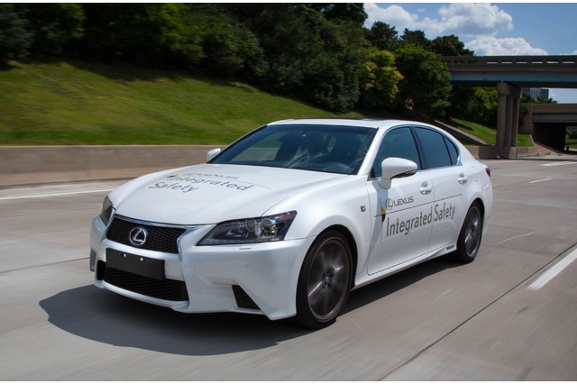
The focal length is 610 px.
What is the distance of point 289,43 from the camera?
44.1 meters

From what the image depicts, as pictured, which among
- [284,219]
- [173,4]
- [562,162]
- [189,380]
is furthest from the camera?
[562,162]

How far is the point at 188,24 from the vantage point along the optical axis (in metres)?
34.3

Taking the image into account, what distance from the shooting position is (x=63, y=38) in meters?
25.2

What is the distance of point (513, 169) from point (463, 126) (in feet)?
142

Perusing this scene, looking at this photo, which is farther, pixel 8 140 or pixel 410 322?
pixel 8 140

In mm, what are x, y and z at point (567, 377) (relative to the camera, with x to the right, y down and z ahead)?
(1794, 1191, 3912)

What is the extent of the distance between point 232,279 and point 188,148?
14.0 metres

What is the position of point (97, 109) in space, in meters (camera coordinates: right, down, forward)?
(-6.67, -2.89, 21.30)

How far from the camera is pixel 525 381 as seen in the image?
3.80 metres

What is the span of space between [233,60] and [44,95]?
17.3m

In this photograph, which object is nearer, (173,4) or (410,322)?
(410,322)

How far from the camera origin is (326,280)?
181 inches

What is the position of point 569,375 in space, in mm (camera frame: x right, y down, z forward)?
(1820, 1189, 3943)

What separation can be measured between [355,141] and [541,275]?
9.20 feet

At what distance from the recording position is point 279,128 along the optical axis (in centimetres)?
617

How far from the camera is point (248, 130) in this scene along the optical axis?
94.0 feet

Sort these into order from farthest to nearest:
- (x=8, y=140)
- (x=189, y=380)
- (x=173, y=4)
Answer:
(x=173, y=4)
(x=8, y=140)
(x=189, y=380)

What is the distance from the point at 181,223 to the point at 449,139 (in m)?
3.94

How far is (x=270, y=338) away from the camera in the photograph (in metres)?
4.32

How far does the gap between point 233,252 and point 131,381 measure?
1014 mm

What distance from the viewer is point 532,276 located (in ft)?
21.7

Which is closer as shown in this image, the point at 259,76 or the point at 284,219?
the point at 284,219
